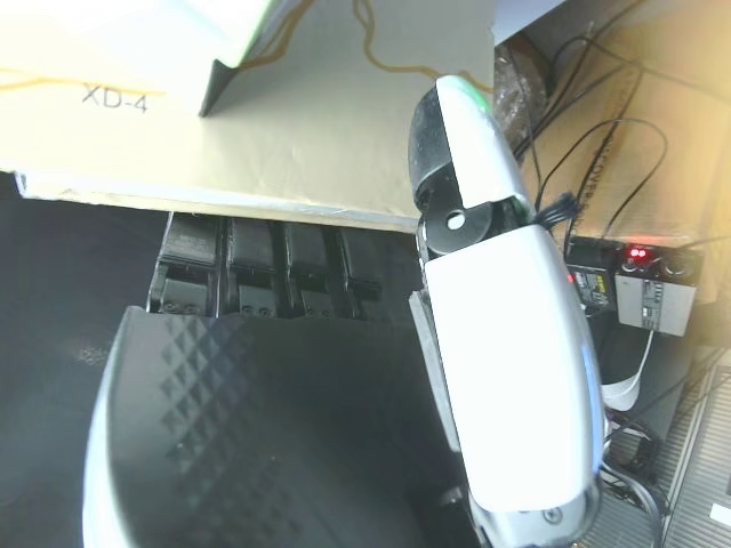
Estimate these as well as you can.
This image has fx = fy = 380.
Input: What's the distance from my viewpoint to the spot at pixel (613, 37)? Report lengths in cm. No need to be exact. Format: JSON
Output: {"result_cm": 63}
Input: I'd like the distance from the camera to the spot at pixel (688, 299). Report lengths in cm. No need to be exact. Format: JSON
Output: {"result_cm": 49}
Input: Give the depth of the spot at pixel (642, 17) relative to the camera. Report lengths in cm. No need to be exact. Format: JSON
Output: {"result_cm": 59}
